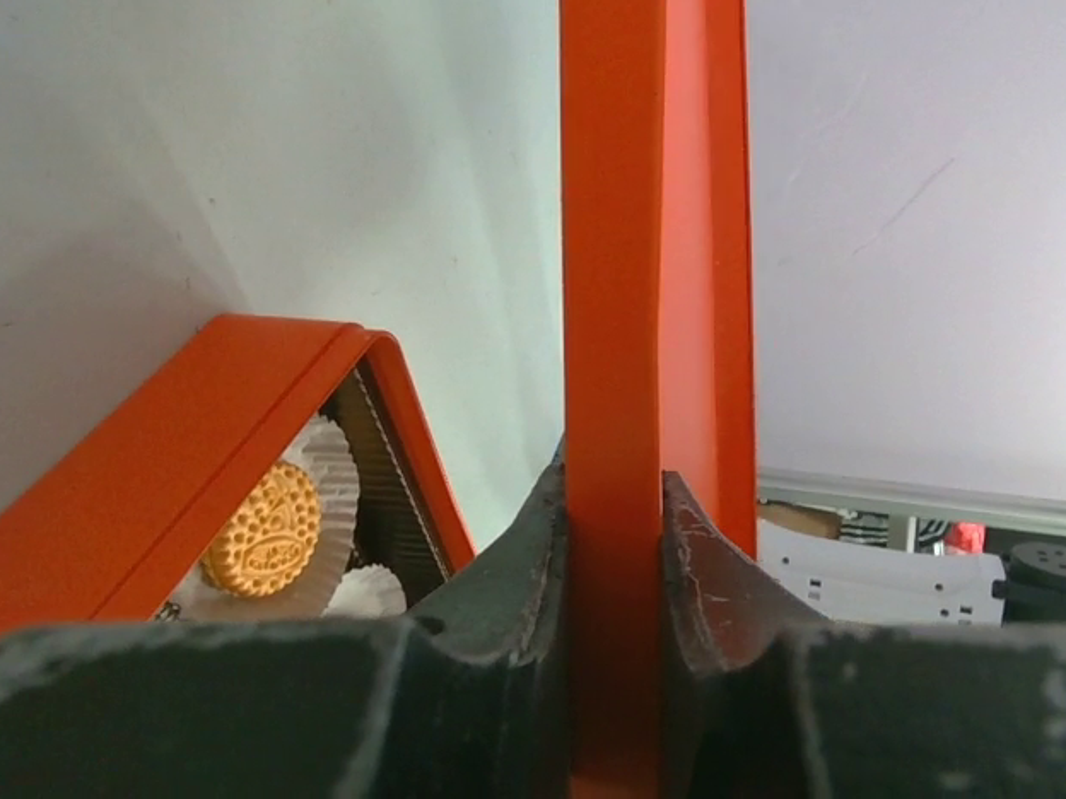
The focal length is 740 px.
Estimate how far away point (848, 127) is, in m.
0.668
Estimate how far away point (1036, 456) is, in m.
0.837
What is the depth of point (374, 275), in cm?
33.2
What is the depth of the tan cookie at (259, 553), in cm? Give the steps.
Actual size ≈ 4.6 cm
Opposite edges: (230, 591), (313, 485)
Size in the image = √((313 - 230)² + (591 - 485)²) = 135 px
Distance from the camera = focal length · actual size / size in the image = 740 · 4.6 / 135 = 25.2 cm
